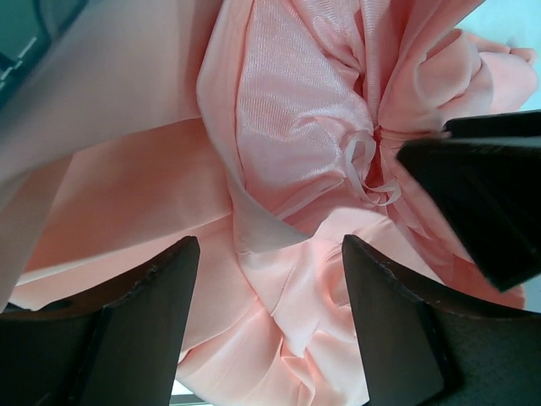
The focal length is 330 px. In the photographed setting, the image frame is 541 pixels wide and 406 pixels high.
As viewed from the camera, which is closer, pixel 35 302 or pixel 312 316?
pixel 35 302

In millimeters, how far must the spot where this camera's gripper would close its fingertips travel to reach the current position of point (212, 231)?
45

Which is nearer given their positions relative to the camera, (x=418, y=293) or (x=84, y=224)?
(x=418, y=293)

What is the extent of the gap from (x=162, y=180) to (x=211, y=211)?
0.029 m

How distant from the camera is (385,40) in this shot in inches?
7.27

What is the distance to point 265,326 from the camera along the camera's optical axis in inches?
8.87

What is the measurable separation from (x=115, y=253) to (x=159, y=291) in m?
0.064

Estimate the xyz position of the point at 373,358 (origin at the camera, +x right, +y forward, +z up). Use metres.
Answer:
(0.033, 0.106, -0.052)

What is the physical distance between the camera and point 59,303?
0.075 meters

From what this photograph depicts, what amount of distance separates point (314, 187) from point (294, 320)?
0.100m

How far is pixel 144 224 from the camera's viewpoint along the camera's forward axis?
15.5 cm

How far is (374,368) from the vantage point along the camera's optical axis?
105 mm

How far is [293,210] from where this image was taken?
178 millimetres

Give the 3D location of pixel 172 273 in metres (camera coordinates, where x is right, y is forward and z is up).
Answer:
(-0.034, 0.111, -0.025)

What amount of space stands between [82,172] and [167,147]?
0.039 meters

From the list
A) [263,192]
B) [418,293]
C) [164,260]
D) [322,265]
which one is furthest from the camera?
[322,265]

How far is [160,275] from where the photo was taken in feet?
0.328

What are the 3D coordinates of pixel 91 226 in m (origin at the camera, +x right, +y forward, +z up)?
(-0.080, 0.146, -0.012)

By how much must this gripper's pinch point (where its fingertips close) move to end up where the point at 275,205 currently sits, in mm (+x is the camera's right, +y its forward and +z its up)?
(4, 29, 15)

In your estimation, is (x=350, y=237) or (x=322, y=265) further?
(x=322, y=265)

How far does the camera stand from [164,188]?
0.522 ft

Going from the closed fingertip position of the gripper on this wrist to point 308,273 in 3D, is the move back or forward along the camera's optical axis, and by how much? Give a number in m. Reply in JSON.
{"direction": "forward", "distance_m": 0.063}

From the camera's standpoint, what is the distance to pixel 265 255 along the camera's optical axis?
18.3 centimetres

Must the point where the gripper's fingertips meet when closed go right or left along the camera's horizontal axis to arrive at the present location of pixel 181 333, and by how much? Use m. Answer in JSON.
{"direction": "left", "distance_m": 0.033}

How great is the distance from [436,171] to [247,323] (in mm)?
145

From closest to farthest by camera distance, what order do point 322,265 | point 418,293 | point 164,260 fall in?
point 418,293 → point 164,260 → point 322,265

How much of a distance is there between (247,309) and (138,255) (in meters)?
0.077
